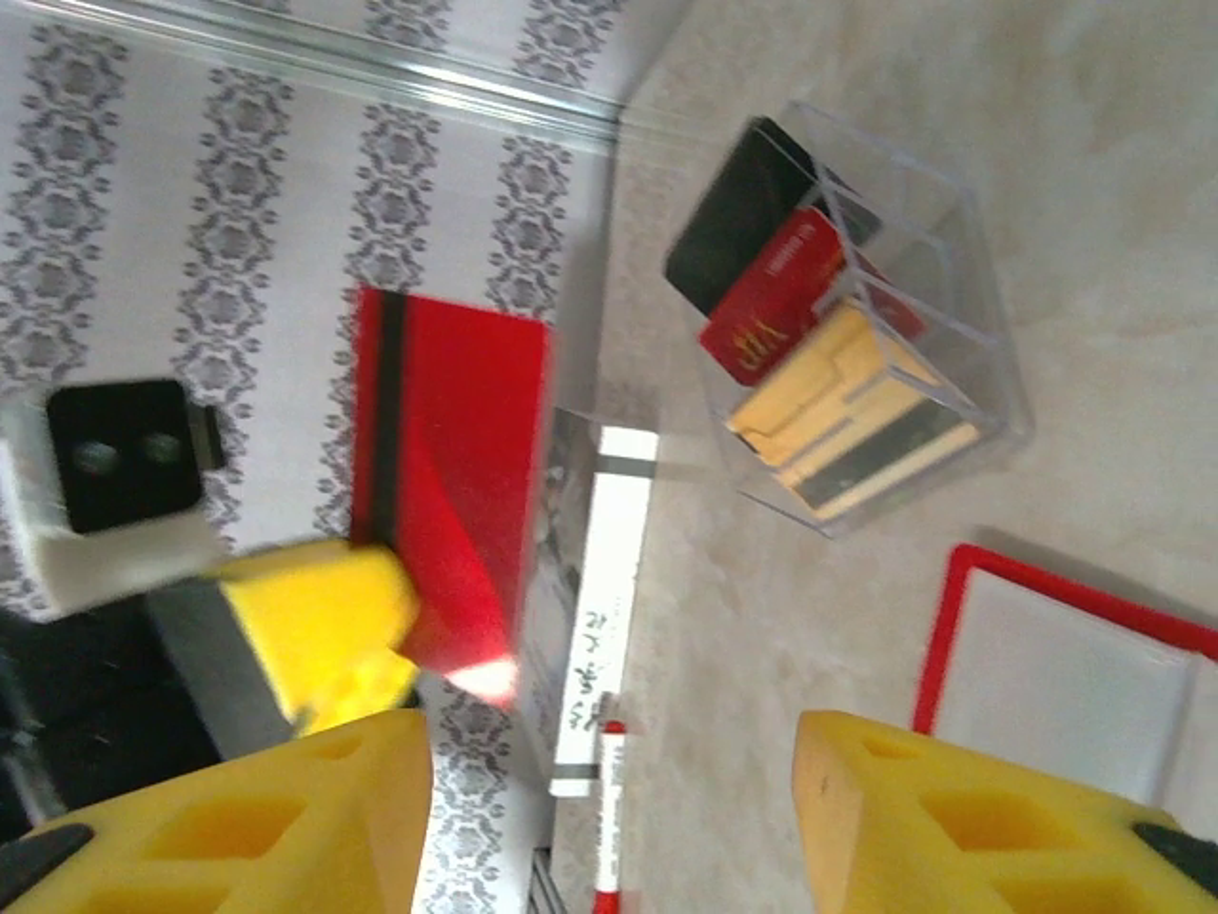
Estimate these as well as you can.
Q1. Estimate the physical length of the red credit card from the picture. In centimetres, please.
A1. 8.4

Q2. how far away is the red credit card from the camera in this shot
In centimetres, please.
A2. 16.1

